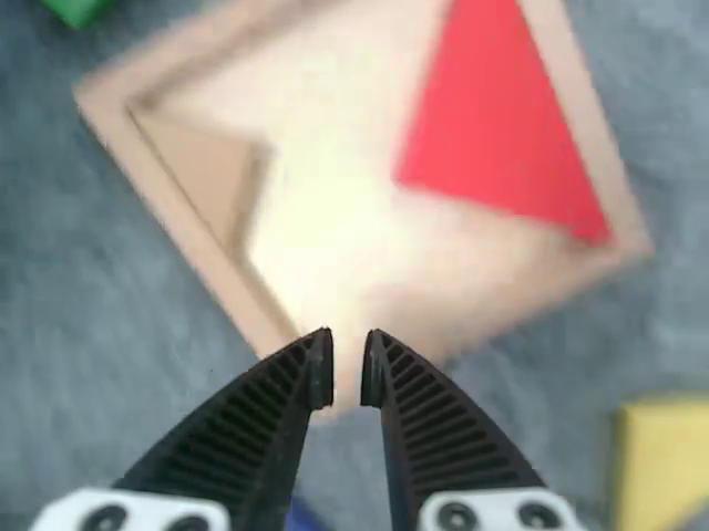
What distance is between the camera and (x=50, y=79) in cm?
13.9

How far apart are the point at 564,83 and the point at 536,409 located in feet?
0.35

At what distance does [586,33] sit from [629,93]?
0.02m

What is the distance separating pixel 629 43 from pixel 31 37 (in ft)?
0.55

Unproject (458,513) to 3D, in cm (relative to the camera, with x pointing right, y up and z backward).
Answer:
(1.4, -3.7, -7.4)

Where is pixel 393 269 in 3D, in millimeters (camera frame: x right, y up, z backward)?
(9, -1, -157)

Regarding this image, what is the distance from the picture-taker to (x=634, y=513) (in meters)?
0.18

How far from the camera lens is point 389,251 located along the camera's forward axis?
0.508 feet

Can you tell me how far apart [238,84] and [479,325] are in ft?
0.34

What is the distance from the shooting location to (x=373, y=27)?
0.14m

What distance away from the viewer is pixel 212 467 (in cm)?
8.4

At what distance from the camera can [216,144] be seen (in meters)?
0.14

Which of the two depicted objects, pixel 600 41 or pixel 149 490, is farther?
pixel 600 41

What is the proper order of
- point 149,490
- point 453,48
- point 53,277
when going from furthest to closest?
point 53,277 > point 453,48 > point 149,490

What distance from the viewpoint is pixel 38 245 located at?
15.1 centimetres

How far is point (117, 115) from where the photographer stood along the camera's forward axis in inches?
5.27

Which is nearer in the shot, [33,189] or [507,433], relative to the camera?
[33,189]

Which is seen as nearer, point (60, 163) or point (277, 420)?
point (277, 420)

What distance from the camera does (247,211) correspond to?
145 mm

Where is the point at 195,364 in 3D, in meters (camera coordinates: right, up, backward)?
(-0.056, -0.033, -0.165)

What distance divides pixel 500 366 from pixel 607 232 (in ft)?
0.18

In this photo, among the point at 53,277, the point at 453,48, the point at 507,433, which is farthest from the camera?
the point at 507,433

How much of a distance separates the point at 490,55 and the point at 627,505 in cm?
16.7
